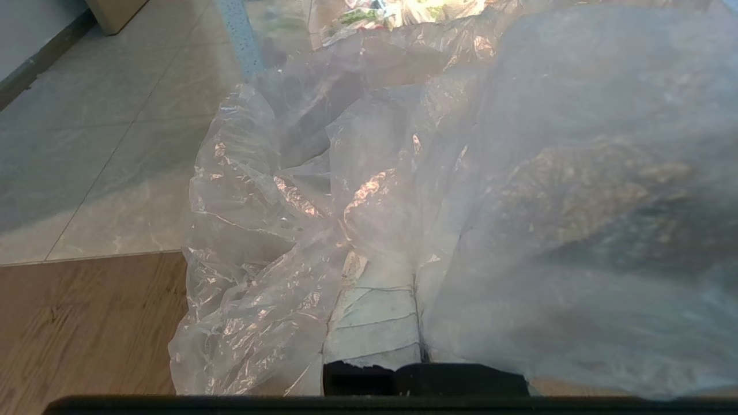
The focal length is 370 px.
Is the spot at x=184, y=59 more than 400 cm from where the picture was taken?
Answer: no
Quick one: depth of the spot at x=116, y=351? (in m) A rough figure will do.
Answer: I'd estimate 0.79 m.
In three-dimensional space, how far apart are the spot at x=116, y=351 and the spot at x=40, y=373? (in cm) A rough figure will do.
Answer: The distance is about 15 cm.
